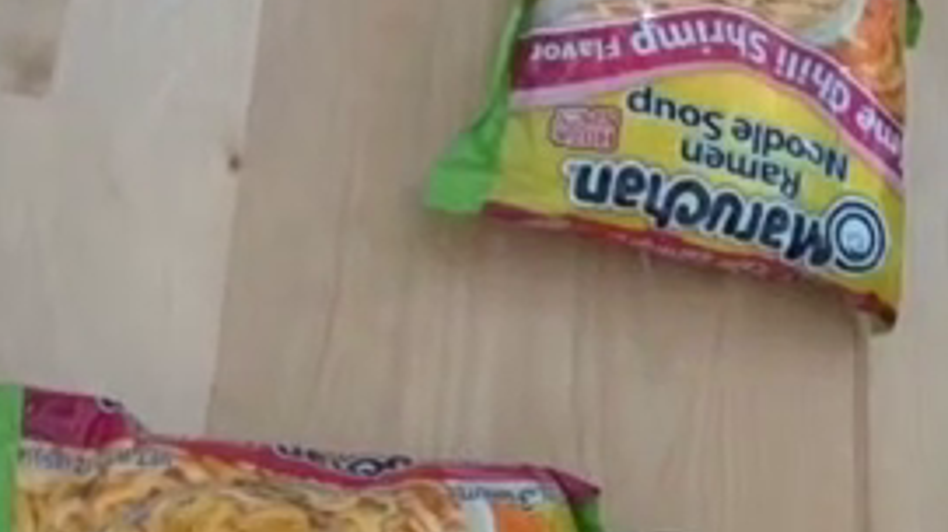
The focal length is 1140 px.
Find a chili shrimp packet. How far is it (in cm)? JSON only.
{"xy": [687, 131], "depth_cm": 29.7}
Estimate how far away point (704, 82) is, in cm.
30.1
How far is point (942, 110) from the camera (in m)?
0.387
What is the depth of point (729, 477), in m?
0.322
